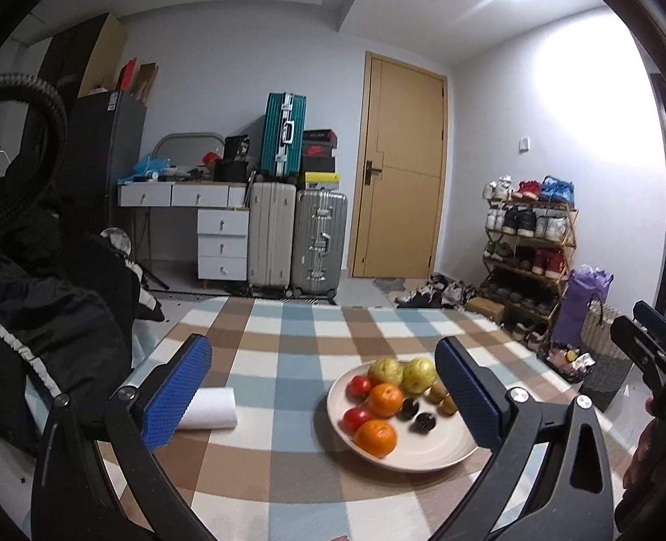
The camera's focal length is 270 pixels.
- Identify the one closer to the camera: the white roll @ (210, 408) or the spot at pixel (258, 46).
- The white roll @ (210, 408).
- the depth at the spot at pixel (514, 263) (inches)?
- 57.5 in.
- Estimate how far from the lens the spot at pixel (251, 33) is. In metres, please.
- 1.651 m.
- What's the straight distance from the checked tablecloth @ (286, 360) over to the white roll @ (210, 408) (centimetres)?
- 17.7 cm.
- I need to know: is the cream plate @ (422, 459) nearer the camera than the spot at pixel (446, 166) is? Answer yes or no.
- Yes.
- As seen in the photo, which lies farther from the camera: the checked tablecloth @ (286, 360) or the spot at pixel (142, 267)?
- The spot at pixel (142, 267).
